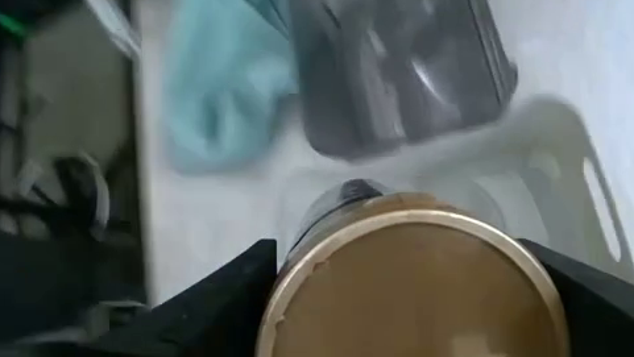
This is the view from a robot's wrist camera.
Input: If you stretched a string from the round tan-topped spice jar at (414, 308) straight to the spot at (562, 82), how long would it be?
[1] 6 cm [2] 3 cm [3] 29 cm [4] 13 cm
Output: 3
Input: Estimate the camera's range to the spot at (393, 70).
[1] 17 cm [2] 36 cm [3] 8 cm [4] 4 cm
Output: 2
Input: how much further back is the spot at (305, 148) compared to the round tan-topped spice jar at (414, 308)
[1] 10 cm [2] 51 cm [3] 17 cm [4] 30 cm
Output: 4
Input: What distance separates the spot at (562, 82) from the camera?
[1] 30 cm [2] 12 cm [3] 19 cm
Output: 1
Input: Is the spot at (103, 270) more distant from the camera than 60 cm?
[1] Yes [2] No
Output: 2
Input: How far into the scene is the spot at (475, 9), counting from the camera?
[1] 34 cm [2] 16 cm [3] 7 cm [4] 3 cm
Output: 1
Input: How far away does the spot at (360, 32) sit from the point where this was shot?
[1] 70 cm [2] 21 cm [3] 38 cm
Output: 3
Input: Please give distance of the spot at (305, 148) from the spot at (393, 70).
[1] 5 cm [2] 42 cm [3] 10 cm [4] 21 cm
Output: 3
